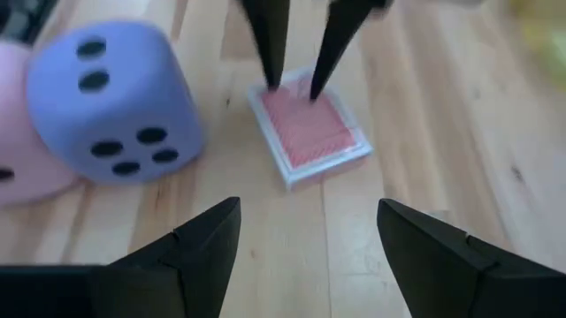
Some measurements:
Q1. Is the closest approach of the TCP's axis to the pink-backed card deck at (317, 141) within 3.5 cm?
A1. yep

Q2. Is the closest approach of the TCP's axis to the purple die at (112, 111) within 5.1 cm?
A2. nope

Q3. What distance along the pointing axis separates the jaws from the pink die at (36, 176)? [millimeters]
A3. 72 mm more.

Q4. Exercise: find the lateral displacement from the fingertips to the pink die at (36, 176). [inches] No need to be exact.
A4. About 7 in left.

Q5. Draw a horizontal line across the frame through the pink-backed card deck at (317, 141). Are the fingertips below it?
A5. Yep.

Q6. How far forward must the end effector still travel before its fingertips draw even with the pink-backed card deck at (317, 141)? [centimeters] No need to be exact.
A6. Approx. 11 cm.

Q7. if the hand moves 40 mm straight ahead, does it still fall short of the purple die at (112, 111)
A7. yep

